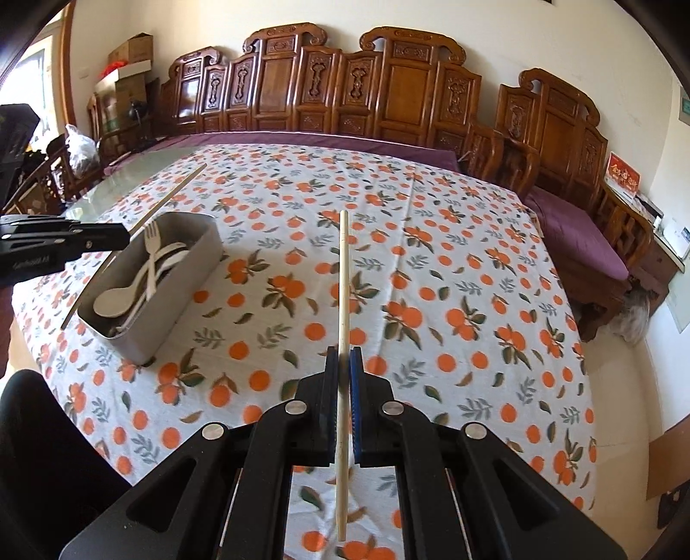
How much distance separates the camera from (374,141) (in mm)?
1096

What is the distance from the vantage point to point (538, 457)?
0.169 meters

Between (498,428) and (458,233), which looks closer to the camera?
(498,428)

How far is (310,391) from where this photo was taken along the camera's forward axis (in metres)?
0.091

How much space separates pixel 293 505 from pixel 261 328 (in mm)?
176

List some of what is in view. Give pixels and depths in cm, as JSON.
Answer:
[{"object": "tray", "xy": [190, 276], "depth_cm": 27.2}, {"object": "orange-print tablecloth", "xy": [431, 302], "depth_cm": 30.2}]

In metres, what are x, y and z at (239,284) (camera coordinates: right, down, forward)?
(-0.126, -0.008, 0.305)

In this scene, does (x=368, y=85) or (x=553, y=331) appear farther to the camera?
(x=368, y=85)

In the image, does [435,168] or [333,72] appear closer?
[435,168]

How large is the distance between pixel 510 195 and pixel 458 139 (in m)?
0.670

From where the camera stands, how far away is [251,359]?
24.0 cm

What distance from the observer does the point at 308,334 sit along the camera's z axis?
0.263 meters

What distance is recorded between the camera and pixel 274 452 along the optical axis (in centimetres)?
5.9

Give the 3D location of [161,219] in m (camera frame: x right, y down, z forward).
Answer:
(-0.270, -0.105, 0.315)

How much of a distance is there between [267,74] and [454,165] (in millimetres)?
1125

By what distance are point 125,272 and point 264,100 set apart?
54.15 inches

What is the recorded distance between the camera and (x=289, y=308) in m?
0.285

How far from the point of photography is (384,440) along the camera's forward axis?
0.070 metres
